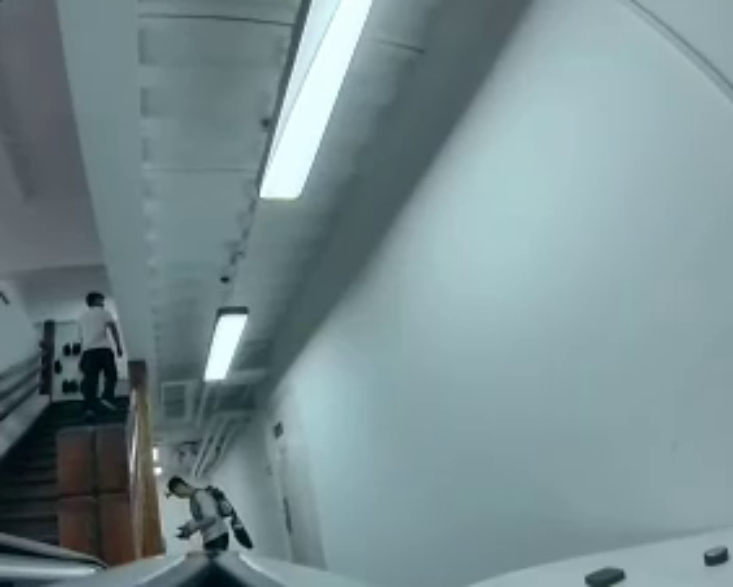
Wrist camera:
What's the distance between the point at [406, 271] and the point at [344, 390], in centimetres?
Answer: 96.2 centimetres
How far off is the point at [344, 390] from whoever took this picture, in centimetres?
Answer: 249.8 centimetres
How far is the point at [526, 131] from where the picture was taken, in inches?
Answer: 51.7 inches
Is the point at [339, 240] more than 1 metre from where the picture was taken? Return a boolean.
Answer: True
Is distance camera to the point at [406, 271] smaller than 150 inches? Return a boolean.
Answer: True
